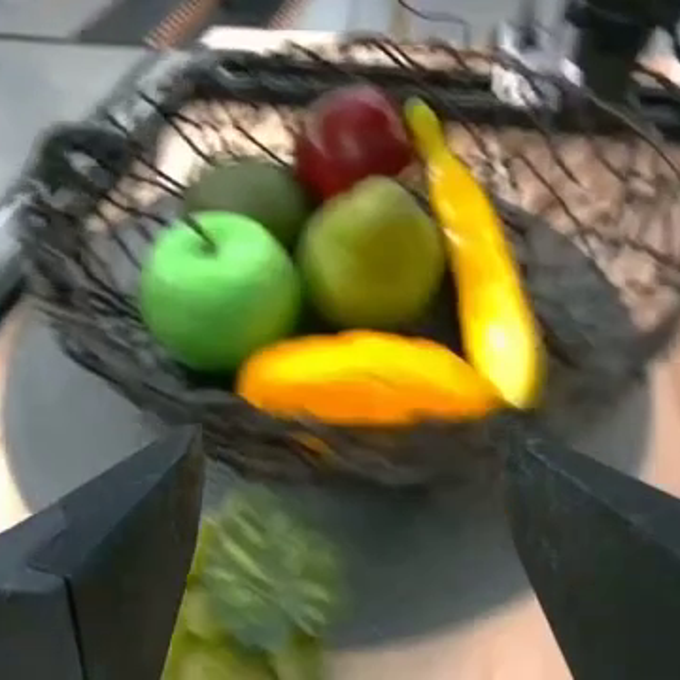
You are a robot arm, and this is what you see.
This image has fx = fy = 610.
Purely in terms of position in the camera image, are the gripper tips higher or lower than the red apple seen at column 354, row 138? lower
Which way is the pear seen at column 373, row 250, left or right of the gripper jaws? right
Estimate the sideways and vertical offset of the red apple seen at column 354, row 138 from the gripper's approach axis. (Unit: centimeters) 2cm to the right, then 5cm up
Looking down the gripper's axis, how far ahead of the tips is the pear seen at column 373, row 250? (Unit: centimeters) 20cm
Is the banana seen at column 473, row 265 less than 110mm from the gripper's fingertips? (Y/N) N
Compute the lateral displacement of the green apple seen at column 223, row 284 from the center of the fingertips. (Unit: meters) 0.04m to the left
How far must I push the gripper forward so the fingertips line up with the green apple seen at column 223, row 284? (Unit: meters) 0.18m
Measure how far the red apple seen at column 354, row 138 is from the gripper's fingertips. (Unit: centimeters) 29cm
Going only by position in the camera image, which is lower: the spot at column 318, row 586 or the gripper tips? the spot at column 318, row 586
